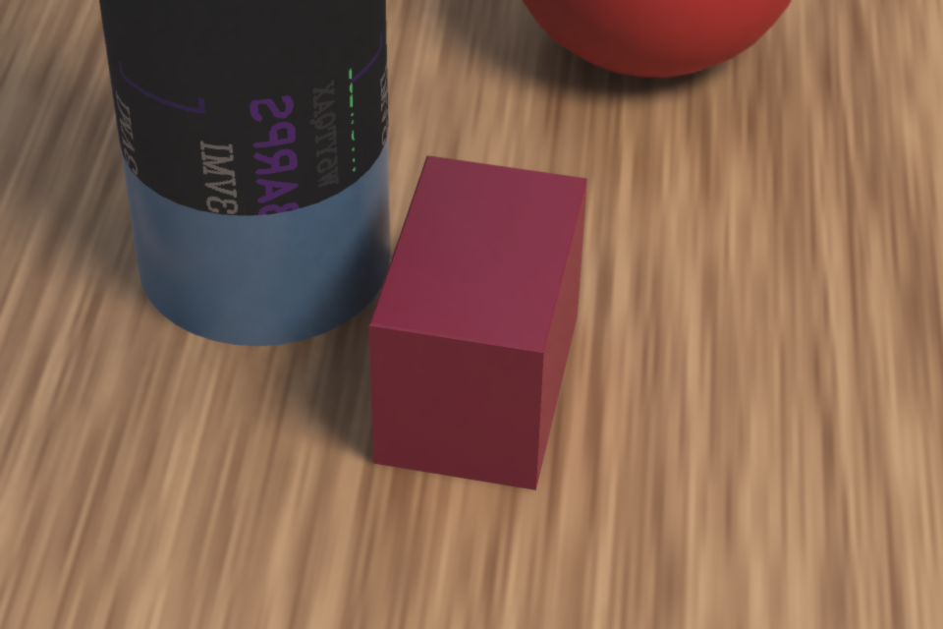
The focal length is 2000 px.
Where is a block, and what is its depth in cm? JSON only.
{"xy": [476, 321], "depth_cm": 40.2}
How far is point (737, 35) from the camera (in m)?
0.499
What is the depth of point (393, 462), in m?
0.430
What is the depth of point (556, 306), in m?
0.409
